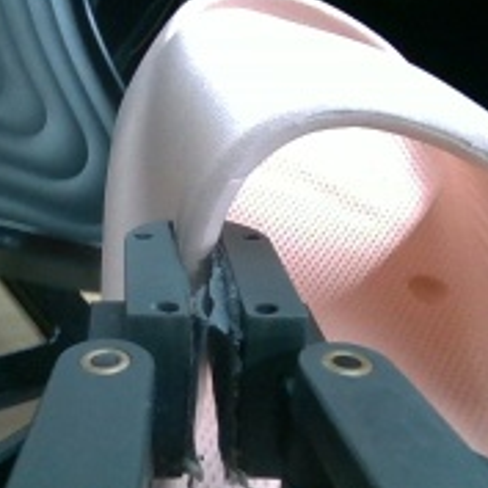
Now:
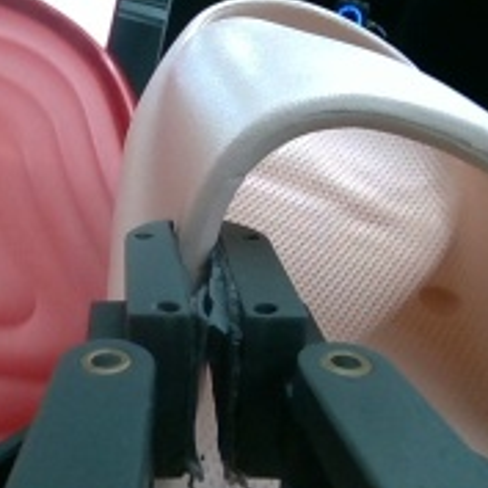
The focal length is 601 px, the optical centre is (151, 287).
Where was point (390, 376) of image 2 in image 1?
on the gripper
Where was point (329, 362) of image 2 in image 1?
on the gripper
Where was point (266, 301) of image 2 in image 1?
on the gripper
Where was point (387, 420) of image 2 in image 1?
on the gripper
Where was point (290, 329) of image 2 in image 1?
on the gripper
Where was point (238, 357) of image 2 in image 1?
on the gripper
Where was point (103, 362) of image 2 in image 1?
on the gripper
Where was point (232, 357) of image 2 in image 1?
on the gripper
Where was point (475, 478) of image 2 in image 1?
on the gripper
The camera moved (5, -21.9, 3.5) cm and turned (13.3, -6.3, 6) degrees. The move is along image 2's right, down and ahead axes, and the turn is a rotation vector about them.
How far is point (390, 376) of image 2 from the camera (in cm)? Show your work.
Match in image 1: it moves with the camera, so can't triangulate
Depth by eye: about 7.1 cm
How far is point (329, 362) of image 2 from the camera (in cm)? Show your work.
Match in image 1: it moves with the camera, so can't triangulate
Depth by eye: about 7.4 cm
